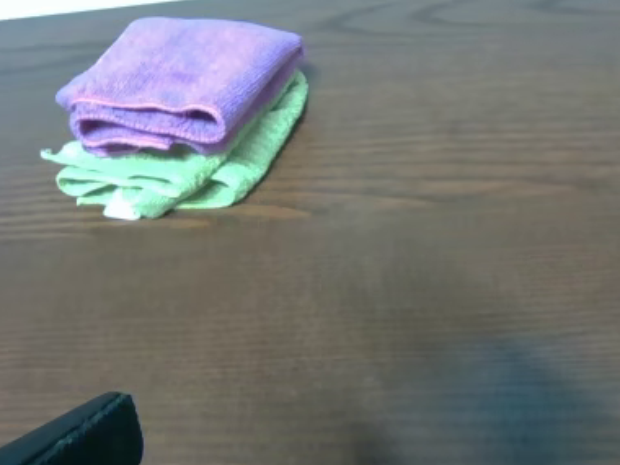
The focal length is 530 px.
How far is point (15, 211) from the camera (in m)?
0.343
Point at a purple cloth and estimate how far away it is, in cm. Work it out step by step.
Position in the image: (186, 77)
Opposite edges: (62, 88), (285, 81)
Span in pixels = sqrt((285 - 62)^2 + (88 - 81)^2) = 223 px
Actual span: about 13.1 cm
Distance = focal length * actual span / span in pixels = 530 * 13.1 / 223 = 31.1 cm
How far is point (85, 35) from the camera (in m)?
0.522
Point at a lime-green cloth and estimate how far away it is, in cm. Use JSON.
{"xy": [147, 183], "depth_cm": 31.0}
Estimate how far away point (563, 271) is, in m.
0.273
